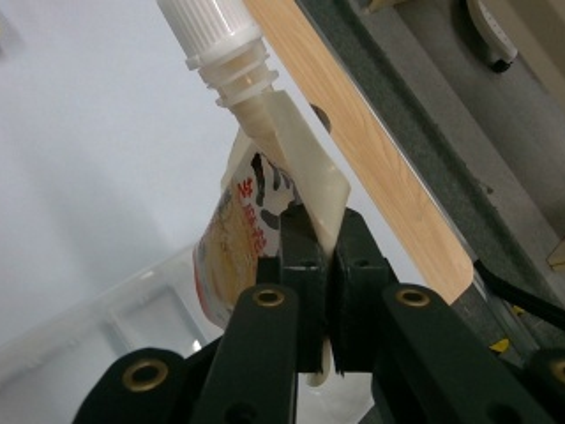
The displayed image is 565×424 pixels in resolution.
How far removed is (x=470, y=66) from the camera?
1.568 meters

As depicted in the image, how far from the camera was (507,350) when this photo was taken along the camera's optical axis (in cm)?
118.7

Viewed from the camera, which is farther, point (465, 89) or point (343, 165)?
point (465, 89)

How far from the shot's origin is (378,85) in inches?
53.10

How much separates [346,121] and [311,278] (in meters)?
0.389

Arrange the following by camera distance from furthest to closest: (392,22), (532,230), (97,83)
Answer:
(392,22) > (532,230) > (97,83)

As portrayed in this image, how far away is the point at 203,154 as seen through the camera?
0.342 metres

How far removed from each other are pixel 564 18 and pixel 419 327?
52.87 inches

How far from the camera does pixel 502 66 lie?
159.5 cm

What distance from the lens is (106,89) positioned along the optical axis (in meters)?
0.330

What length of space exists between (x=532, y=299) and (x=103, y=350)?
4.025 feet

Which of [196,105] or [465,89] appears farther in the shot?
[465,89]

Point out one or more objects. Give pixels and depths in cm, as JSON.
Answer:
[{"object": "white cap", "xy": [209, 36], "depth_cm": 8.5}]

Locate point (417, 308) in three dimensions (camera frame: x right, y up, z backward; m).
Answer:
(0.024, -0.017, -0.067)

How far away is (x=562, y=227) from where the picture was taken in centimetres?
144.5

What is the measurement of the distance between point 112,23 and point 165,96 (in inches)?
3.39

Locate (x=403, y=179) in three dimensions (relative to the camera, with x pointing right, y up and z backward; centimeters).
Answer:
(14.0, 3.8, -44.5)

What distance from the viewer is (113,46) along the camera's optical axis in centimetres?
34.6
